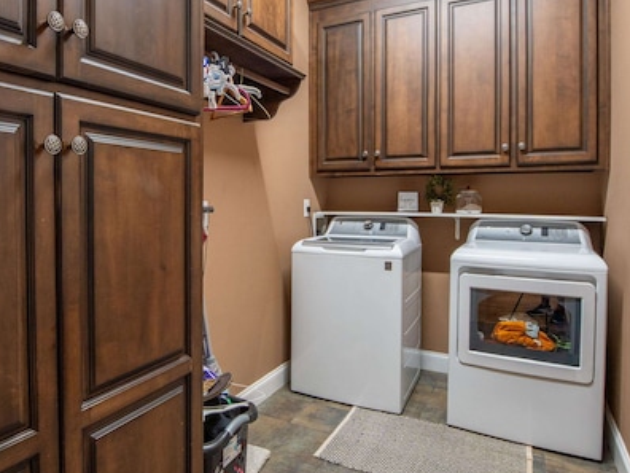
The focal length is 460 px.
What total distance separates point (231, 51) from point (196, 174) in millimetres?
1114

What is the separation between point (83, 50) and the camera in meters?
0.78

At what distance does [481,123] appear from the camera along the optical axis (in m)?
2.75

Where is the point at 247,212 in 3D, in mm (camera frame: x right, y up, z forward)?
(-390, 137, 2526)

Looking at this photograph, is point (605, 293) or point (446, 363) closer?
point (605, 293)

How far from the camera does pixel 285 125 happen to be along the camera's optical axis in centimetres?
286

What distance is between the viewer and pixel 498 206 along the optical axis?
3.11 m

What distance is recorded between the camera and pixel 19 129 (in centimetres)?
69

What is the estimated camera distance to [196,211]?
1147 mm

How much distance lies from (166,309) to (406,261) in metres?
1.90

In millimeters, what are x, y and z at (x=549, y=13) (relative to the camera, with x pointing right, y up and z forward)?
(1236, 1203, 2561)

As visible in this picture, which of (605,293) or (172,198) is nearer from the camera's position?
(172,198)

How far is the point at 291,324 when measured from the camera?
2.94 metres

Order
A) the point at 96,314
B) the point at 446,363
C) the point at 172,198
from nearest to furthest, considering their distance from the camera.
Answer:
the point at 96,314, the point at 172,198, the point at 446,363

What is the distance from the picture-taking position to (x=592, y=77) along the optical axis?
8.24 ft

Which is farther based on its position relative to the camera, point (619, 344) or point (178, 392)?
point (619, 344)

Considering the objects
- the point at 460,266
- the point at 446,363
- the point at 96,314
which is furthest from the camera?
the point at 446,363

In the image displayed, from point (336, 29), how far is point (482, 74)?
955 mm

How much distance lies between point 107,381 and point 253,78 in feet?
6.05

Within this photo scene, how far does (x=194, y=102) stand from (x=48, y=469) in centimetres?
84

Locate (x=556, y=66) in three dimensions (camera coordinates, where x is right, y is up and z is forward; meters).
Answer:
(1.26, 0.92, 2.58)

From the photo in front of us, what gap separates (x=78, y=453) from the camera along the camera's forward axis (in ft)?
2.78

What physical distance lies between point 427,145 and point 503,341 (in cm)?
116
